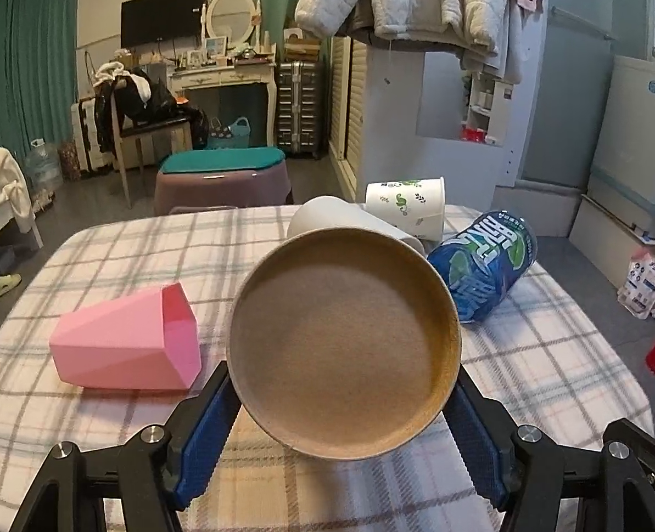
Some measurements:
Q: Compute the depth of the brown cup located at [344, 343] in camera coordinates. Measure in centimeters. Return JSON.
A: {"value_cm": 10.9}
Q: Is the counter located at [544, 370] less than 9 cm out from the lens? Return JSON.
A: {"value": false}
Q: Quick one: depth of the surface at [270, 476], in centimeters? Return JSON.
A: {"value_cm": 15.3}
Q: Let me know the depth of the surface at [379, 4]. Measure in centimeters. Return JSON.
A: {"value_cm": 72.6}
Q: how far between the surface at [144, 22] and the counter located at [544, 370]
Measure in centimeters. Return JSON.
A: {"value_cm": 307.1}
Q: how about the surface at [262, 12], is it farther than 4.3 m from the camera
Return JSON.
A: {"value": false}
